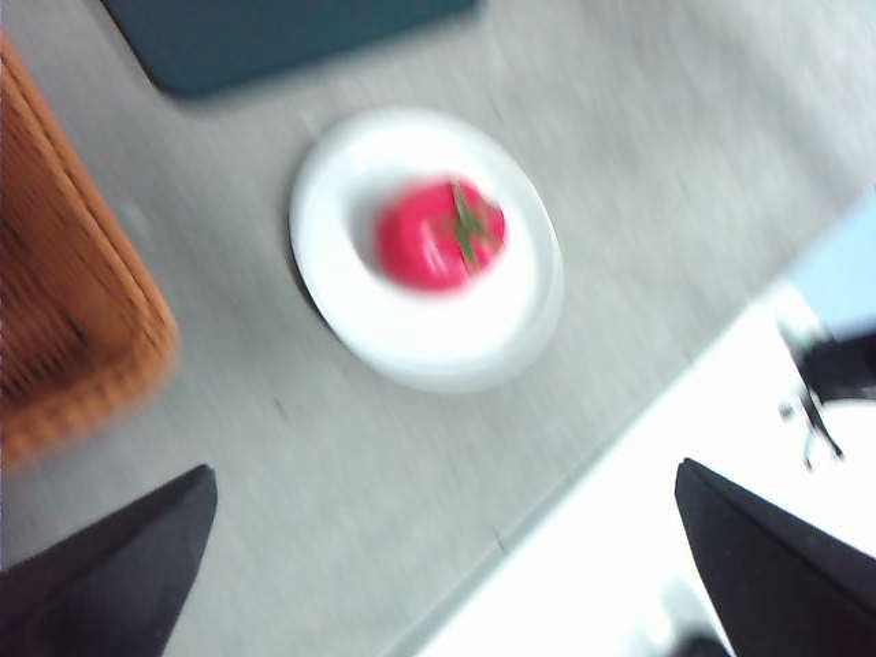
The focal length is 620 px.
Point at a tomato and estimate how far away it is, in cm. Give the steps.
Position in the image: (440, 232)
Endpoints: (377, 236), (504, 236)
Size in the image = 504 - 377 = 127 px
Actual size: about 7.8 cm
Depth = focal length * actual size / size in the image = 620 * 7.8 / 127 = 38.1 cm
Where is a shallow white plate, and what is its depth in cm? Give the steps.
Position in the image: (463, 341)
Endpoints: (359, 115), (493, 383)
Size in the image = sqrt((493 - 359)^2 + (383 - 115)^2) = 300 px
Actual size: about 20.5 cm
Depth = focal length * actual size / size in the image = 620 * 20.5 / 300 = 42.4 cm
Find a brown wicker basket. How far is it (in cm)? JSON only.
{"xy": [86, 322], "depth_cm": 31.0}
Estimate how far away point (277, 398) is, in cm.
35.7
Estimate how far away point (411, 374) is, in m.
0.39
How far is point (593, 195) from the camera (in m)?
0.50
